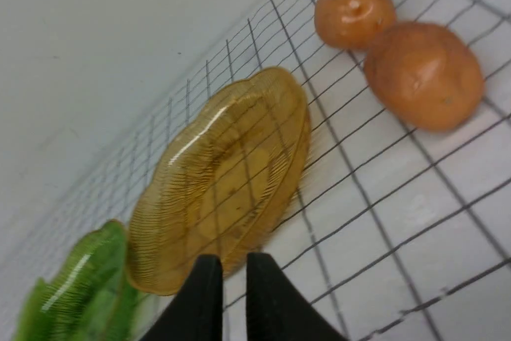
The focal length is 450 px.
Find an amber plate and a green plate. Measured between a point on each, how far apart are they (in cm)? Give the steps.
Amber plate: pixel (214, 200), depth ≈ 47.0 cm
Green plate: pixel (77, 309), depth ≈ 58.4 cm
Offset in the image plane ≈ 23.2 cm
Depth offset = 58.4 - 47.0 = 11.4 cm
Distance = √(offset in the image plane² + depth offset²) = √(23.2² + 11.4²) = 25.8 cm
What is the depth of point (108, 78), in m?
0.806
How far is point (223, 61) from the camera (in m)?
0.695
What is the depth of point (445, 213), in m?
0.257
